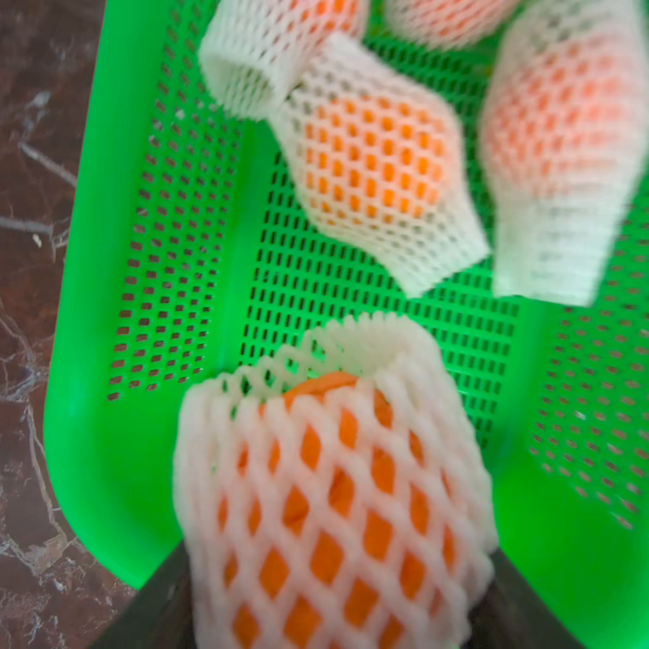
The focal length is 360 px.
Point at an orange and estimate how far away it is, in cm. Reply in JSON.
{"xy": [376, 140], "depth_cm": 16.0}
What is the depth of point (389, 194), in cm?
16.6
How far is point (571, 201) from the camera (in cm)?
15.8
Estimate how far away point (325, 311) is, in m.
0.233
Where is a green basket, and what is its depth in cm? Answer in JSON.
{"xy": [606, 395], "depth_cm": 16.7}
